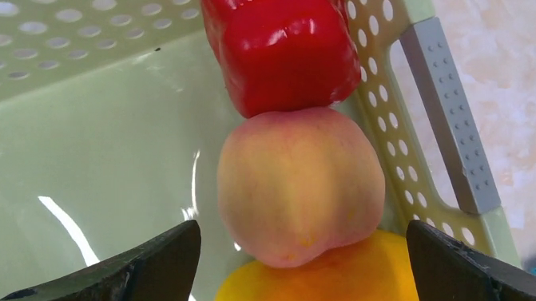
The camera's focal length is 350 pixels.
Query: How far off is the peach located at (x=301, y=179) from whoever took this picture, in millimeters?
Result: Around 139 millimeters
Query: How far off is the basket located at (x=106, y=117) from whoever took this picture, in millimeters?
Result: Around 196 millimeters
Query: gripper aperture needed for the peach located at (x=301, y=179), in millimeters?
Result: Around 74 millimeters
